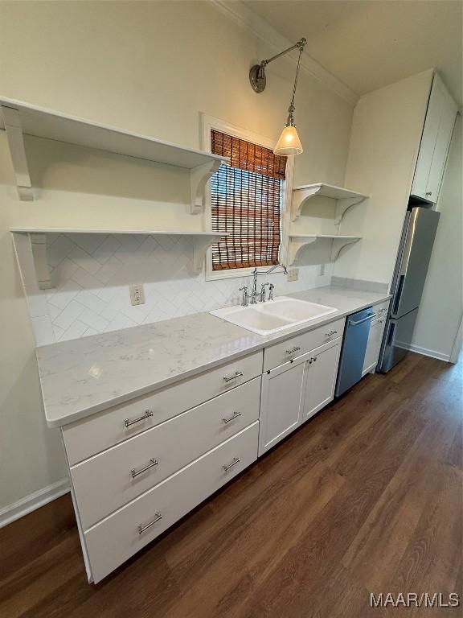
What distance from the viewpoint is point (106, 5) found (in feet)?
3.64

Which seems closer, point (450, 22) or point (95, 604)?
point (95, 604)

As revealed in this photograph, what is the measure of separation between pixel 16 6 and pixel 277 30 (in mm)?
1484

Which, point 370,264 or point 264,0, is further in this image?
point 370,264

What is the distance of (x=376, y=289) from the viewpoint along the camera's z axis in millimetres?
2553

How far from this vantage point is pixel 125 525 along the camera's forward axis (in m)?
1.02

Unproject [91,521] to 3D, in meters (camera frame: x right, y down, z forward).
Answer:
(-0.51, 0.76, 0.91)

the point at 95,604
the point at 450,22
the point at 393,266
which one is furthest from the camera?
the point at 393,266

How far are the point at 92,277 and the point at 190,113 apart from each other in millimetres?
1074

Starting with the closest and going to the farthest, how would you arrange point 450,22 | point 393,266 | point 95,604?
point 95,604, point 450,22, point 393,266

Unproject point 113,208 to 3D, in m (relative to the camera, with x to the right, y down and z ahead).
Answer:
(-0.60, -0.51, 1.29)

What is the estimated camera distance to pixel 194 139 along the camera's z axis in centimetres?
148

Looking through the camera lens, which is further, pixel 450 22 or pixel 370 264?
pixel 370 264

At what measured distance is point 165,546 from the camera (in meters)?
1.21

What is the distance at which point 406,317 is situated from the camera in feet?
8.82

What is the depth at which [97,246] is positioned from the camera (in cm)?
127

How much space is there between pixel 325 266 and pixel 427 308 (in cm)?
159

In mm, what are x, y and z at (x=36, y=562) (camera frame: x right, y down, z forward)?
(-888, 1155, 1152)

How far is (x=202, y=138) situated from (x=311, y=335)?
4.53 ft

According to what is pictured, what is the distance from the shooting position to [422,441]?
1890 mm

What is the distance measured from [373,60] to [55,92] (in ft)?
7.33

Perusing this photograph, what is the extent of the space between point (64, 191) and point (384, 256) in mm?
2595

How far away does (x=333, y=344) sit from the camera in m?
1.90
